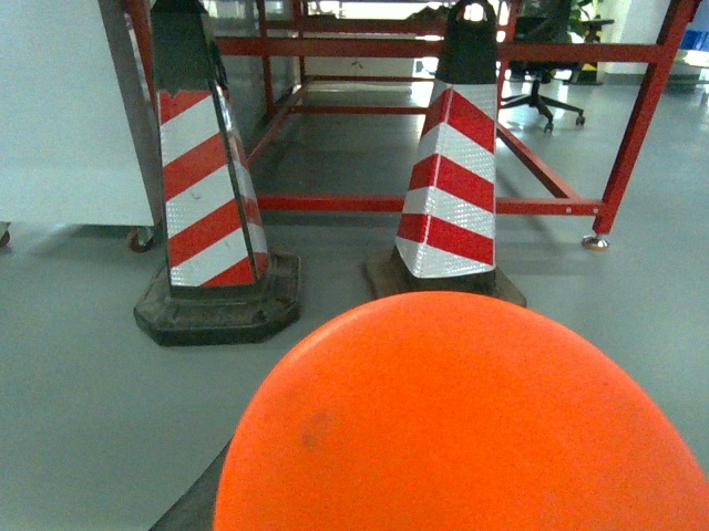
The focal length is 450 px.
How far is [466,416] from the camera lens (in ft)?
0.26

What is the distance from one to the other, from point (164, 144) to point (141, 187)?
0.41m

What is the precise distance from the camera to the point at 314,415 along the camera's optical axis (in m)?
0.08

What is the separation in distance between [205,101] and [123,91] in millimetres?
405

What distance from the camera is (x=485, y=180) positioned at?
3.173 ft

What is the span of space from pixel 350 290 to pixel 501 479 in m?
1.10

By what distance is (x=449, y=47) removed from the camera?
876 millimetres

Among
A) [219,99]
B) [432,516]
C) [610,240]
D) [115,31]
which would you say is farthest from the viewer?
[610,240]

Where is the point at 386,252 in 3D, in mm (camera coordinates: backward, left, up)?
(-1311, -67, 62)

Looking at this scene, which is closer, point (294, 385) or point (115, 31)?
point (294, 385)

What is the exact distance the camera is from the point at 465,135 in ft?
3.00

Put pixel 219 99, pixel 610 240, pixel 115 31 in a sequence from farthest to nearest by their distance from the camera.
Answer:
pixel 610 240 → pixel 115 31 → pixel 219 99

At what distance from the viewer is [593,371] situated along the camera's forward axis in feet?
0.28

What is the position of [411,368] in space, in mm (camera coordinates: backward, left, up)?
(-86, -9, -18)

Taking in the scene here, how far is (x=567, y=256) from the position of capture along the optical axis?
1349 mm

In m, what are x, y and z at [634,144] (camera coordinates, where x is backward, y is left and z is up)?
(-1.216, -0.745, 0.357)

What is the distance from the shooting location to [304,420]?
3.20 inches

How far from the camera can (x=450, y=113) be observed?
2.930 ft

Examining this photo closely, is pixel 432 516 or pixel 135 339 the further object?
pixel 135 339

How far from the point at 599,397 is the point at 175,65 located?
895mm

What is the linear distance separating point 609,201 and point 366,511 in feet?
4.80

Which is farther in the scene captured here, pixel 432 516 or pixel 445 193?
pixel 445 193

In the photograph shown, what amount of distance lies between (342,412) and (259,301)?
956 millimetres
